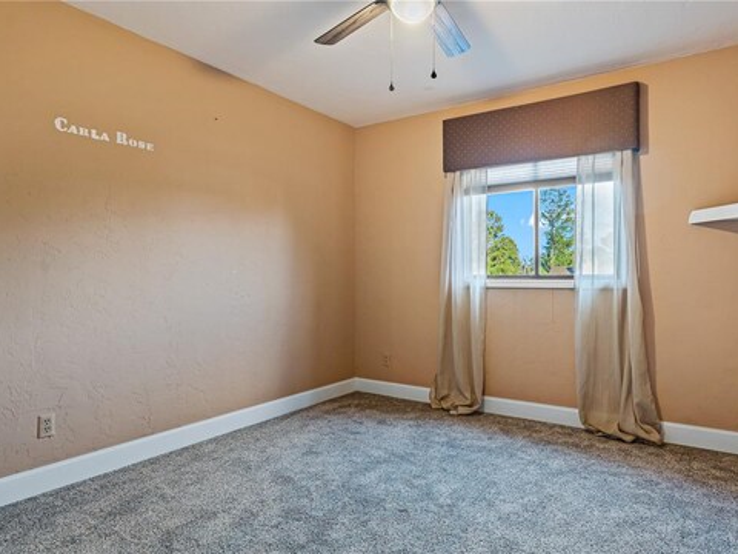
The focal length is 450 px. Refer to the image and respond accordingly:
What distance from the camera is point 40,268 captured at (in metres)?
2.60

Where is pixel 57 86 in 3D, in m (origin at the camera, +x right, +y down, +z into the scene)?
(-1.70, -1.05, 2.65)

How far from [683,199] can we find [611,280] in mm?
719

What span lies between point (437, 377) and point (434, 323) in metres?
0.49

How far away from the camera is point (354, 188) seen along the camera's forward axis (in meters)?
4.62

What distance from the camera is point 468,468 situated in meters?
2.65

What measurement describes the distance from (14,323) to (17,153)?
886mm

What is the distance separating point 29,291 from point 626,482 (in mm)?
3396

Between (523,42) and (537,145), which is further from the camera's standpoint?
(537,145)

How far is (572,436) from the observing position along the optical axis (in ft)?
10.2

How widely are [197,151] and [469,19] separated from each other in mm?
2034

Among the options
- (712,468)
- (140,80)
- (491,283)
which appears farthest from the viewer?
(491,283)

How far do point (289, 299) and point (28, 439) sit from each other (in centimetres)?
193

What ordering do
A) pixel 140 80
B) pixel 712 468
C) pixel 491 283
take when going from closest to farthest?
1. pixel 712 468
2. pixel 140 80
3. pixel 491 283

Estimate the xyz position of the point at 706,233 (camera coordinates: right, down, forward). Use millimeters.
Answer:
(2249, -292, 2768)

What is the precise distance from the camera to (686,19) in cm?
243

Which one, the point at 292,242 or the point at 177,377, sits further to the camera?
the point at 292,242

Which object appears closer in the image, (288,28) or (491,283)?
(288,28)

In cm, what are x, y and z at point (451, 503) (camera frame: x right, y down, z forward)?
(43, 115, 224)

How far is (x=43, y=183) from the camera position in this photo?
2.61m

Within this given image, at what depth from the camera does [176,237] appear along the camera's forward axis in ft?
10.5

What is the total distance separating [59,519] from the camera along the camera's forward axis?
7.48 feet

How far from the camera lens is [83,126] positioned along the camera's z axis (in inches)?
109
